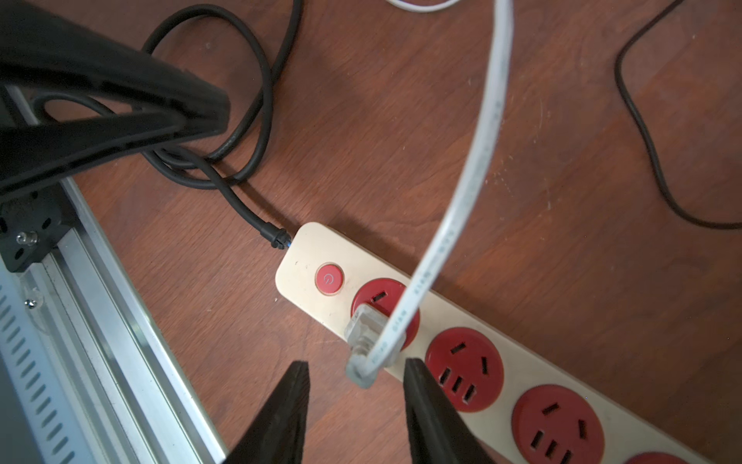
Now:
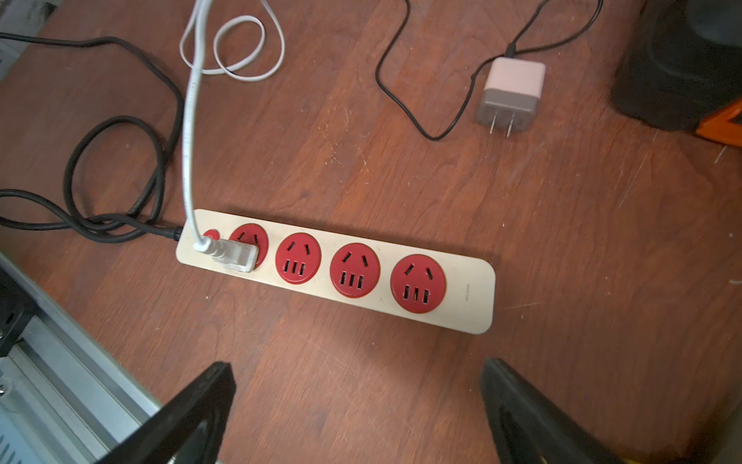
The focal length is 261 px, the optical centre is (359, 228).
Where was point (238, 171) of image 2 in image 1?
[353, 142]
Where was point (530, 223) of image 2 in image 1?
out of view
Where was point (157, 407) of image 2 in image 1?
[192, 403]
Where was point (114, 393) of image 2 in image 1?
[148, 362]
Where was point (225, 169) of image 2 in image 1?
[336, 131]
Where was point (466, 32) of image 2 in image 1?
out of view
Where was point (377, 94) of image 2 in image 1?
[604, 100]
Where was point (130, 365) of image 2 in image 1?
[170, 339]
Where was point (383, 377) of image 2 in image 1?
out of view
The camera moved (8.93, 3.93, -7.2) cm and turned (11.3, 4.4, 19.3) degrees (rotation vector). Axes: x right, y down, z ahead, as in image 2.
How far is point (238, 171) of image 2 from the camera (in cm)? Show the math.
Match in image 1: (353, 142)
Lens distortion: small
Corrected for the turn = (353, 142) rotated by (-11.3, -4.4, -19.3) degrees = (315, 205)
Shift in x = 315 - 238 = 77 px
Pixels from centre = 315 - 359 = -44 px
Depth = (focal length * move right - pixels from centre * move ahead) / shift = (261 * 8.93 - (-44) * (-7.2)) / 77 = (2330.73 - 316.8) / 77 = 2013.93 / 77 = 26.2 cm
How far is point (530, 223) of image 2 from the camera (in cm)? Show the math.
Match in image 1: out of view, so can't triangulate
Depth ≈ 20.0 cm
